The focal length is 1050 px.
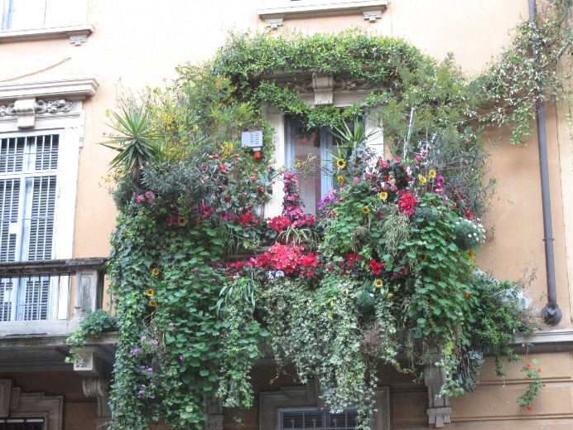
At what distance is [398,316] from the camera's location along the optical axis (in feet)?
35.8

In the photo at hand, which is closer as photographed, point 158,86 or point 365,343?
point 365,343

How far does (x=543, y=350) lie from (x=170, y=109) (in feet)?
16.5

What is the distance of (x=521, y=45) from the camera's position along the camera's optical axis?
1267 centimetres

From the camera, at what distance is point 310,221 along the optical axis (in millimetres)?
11893

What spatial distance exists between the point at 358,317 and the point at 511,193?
9.12 ft

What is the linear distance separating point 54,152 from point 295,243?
12.2ft

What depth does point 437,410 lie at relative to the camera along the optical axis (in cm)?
1166

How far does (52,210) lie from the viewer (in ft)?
43.4

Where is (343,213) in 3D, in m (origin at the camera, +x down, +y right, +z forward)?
(-0.02, 0.61, 11.30)

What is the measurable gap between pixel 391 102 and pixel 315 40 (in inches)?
51.6

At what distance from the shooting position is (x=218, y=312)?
11.1 metres

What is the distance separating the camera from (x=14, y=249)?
13219mm

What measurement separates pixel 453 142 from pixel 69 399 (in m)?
5.45

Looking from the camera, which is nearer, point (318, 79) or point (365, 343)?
point (365, 343)

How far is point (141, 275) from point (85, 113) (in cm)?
307

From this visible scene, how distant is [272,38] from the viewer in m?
12.9

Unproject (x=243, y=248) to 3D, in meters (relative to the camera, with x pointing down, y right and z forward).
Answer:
(0.37, -0.48, 11.89)

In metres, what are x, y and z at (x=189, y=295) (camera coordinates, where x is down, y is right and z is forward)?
(0.85, -1.03, 11.13)

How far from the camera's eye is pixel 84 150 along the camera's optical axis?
13380 mm

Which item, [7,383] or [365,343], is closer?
[365,343]
